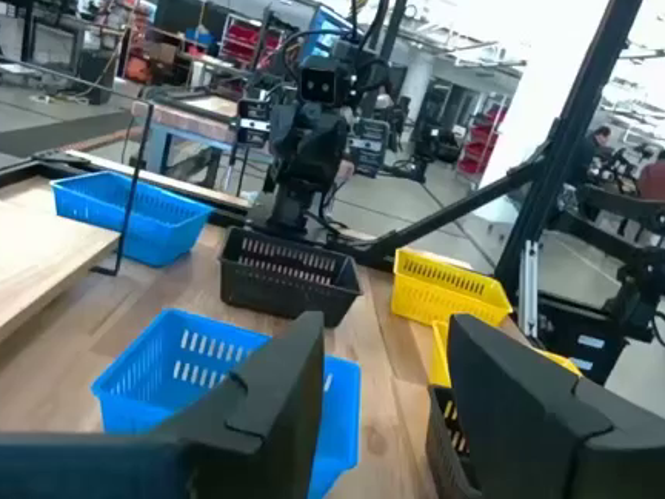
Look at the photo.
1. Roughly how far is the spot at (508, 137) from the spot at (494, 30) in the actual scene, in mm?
821 mm
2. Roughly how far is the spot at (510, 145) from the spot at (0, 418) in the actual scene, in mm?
4073 mm
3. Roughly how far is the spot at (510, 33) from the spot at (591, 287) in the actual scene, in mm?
3251 mm
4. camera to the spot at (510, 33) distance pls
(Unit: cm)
373.5 cm
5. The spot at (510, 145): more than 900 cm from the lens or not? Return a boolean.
False
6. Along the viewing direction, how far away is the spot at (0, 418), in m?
0.314 m
